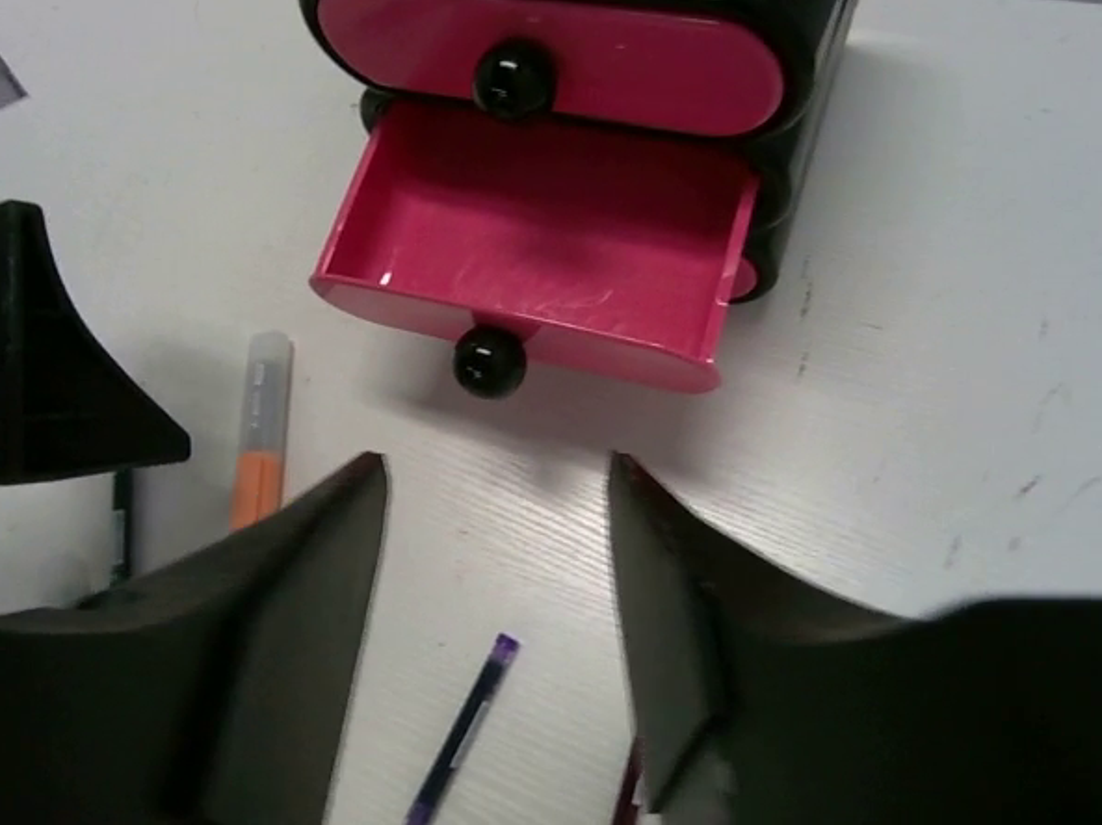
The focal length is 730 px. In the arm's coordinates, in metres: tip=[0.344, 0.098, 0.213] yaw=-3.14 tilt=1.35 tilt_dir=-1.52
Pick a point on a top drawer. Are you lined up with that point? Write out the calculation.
Top drawer: pixel (554, 54)
Going straight down, the gripper lands at: (604, 618)
Offset right in the image: about 0.007 m (measured parallel to the ground, though from here the point appears left of the landing spot)
Offset up in the image: about 0.165 m
Image right, in the arm's axes = (cos(yaw), sin(yaw)) = (cos(-3.14), sin(-3.14)) = (-1.000, -0.002)
Image up, in the arm's axes = (-sin(yaw), cos(yaw)) = (0.002, -1.000)
Move = offset right * image right + offset up * image up = 0.007 * (-1.000, -0.002) + 0.165 * (0.002, -1.000) = (-0.007, -0.165) m
New position = tip + move = (0.344, 0.098) + (-0.007, -0.165) = (0.337, -0.067) m
Length of the move = sqrt((-0.007)^2 + (-0.165)^2) = 0.165 m
Lined up (within 0.02 m)? 0.165 >= 0.02, so no
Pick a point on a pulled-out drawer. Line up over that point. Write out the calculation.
Pulled-out drawer: pixel (545, 240)
Going straight down, the gripper lands at: (604, 618)
Offset right in the image: about -0.013 m
Offset up in the image: about 0.153 m
Image right, in the arm's axes = (cos(yaw), sin(yaw)) = (cos(-3.14), sin(-3.14)) = (-1.000, -0.002)
Image up, in the arm's axes = (-sin(yaw), cos(yaw)) = (0.002, -1.000)
Move = offset right * image right + offset up * image up = -0.013 * (-1.000, -0.002) + 0.153 * (0.002, -1.000) = (0.013, -0.153) m
New position = tip + move = (0.344, 0.098) + (0.013, -0.153) = (0.357, -0.055) m
Length of the move = sqrt(0.013^2 + (-0.153)^2) = 0.154 m
Lined up before moving (within 0.02 m)? 0.154 >= 0.02, so no
